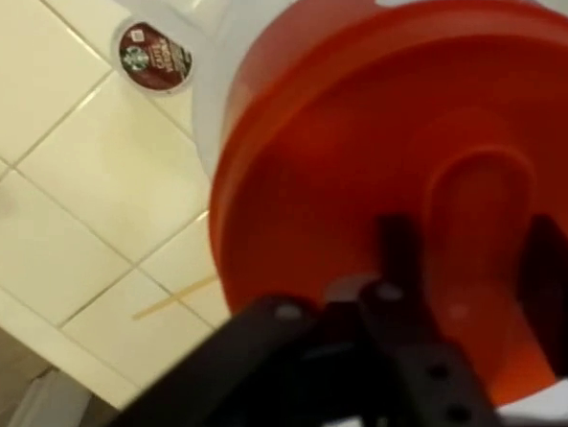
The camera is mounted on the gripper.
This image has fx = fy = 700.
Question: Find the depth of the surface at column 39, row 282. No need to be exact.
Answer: 55 cm

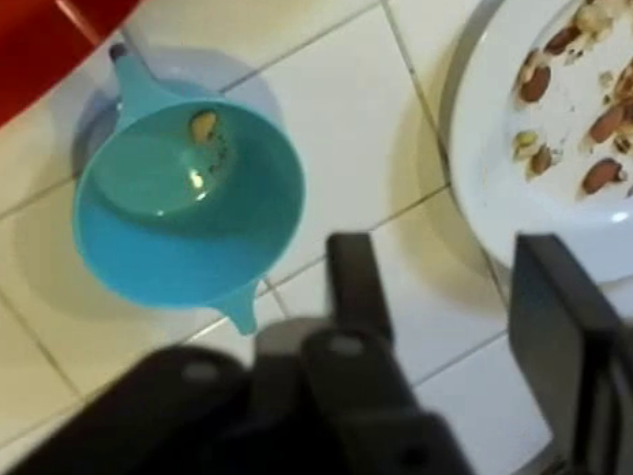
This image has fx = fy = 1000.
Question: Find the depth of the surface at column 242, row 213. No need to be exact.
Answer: 46 cm

